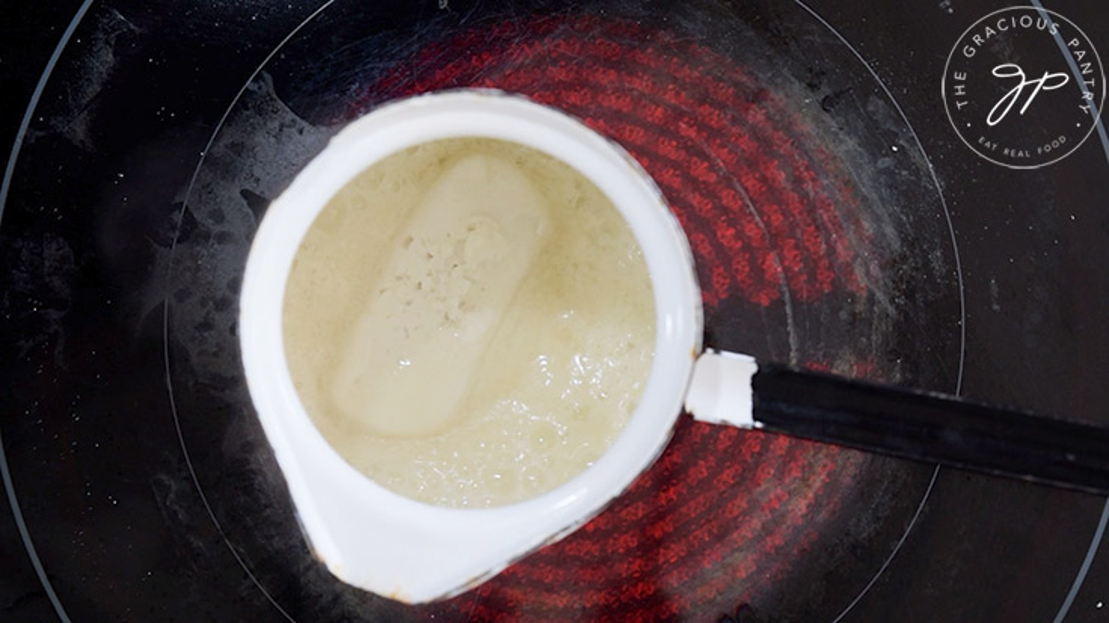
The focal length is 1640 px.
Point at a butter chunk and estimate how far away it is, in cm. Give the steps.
Pixel: (439, 299)
Edge pixels: (370, 429), (512, 163)
Size in the image = √((512 - 370)² + (429 - 163)²) = 302 px
Real size ≈ 7.6 cm
Distance = focal length · real size / size in the image = 1640 · 7.6 / 302 = 41.3 cm
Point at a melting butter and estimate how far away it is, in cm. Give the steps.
Pixel: (468, 323)
Edge pixels: (287, 284), (649, 362)
Size in the image = √((649 - 287)² + (362 - 284)²) = 370 px
Real size ≈ 9.3 cm
Distance = focal length · real size / size in the image = 1640 · 9.3 / 370 = 41.2 cm
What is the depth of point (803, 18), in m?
0.430
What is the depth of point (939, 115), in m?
0.432
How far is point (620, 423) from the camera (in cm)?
41.2
